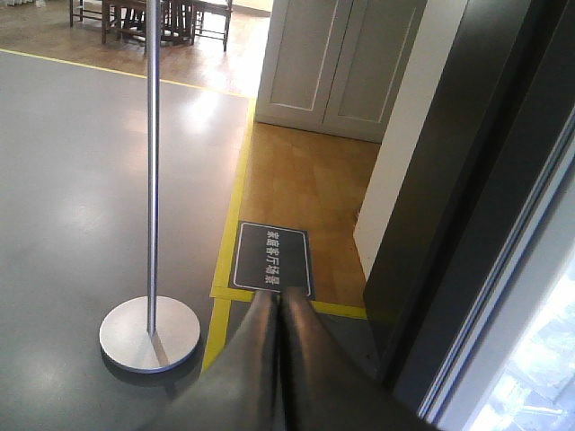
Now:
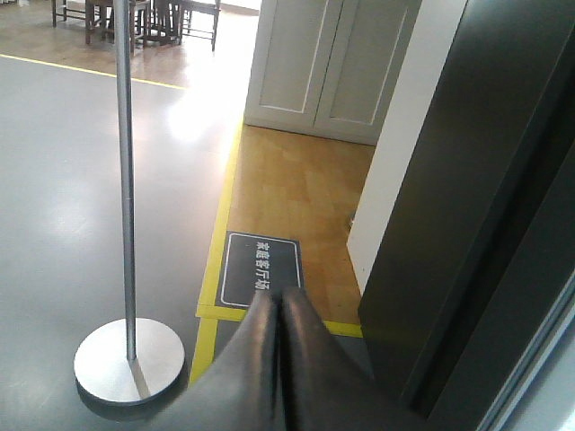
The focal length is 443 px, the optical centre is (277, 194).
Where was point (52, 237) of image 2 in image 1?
[75, 223]
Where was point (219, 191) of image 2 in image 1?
[231, 184]
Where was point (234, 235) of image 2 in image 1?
[245, 225]
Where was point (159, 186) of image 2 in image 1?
[174, 178]
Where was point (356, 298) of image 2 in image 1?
[361, 284]
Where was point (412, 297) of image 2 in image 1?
[413, 277]
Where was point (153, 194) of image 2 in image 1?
[168, 185]
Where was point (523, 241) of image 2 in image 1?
[489, 187]
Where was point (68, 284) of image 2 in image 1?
[91, 265]
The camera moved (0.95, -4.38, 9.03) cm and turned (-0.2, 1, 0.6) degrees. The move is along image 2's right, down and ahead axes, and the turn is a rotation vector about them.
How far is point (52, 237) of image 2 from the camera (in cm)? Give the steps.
Match in image 1: (75, 223)
Lens distortion: small
With the camera's turn undone = (75, 223) rotated by (0.2, -1, -0.6) degrees = (66, 224)
Shift in x = 66 - 52 = 14 px
Pixels from centre = 66 - 277 = -211 px
Depth = (focal length * move right - pixels from centre * move ahead) / shift = (443 * 0.95 - (-211) * 9.03) / 14 = (420.85 - (-1905.33)) / 14 = 2326.18 / 14 = 166.2 cm
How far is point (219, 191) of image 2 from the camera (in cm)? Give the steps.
Match in image 1: (231, 184)
Lens distortion: small
With the camera's turn undone = (231, 184) rotated by (0.2, -1, -0.6) degrees = (223, 183)
Shift in y = 183 - 191 = -8 px, too small to triangulate
Depth by eye ≈ 222.8 cm
